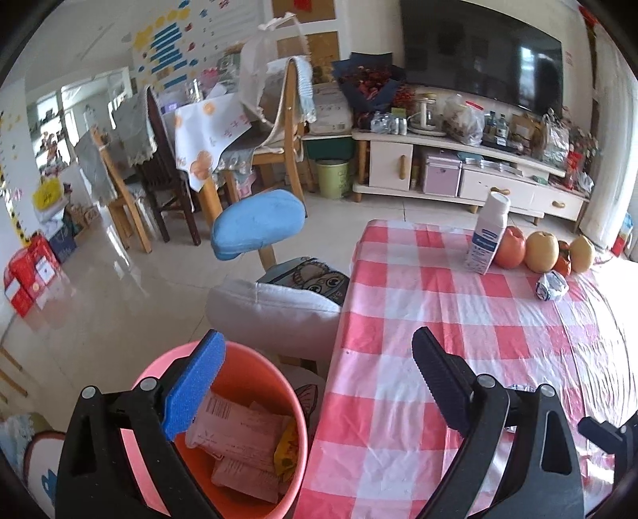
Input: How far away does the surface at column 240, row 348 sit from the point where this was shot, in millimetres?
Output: 231 millimetres
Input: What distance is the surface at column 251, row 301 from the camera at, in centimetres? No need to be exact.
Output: 34 centimetres
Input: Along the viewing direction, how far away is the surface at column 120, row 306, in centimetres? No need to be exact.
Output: 99 centimetres
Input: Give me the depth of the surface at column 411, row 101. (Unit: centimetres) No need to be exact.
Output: 115 centimetres
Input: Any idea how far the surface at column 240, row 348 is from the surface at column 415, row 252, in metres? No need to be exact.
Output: 0.33 metres
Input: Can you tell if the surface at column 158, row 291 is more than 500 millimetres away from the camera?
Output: yes
